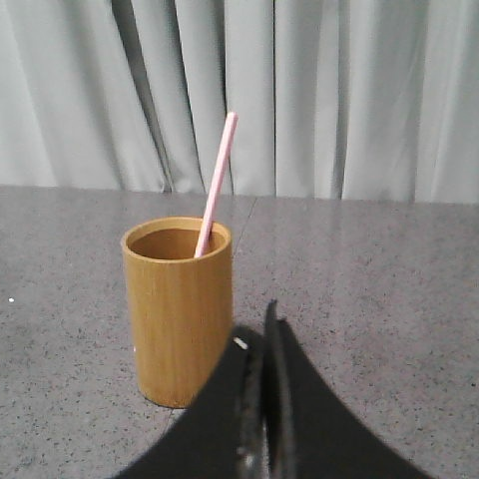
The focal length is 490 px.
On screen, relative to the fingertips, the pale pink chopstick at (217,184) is higher.
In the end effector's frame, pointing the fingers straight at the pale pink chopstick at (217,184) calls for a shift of 3 cm left and 3 cm down.
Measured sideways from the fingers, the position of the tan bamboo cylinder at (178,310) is 6 cm left.
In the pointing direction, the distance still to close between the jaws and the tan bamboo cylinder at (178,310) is 21 cm.
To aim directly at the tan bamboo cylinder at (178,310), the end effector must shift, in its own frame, down.
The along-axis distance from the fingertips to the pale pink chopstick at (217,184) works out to 26 cm.
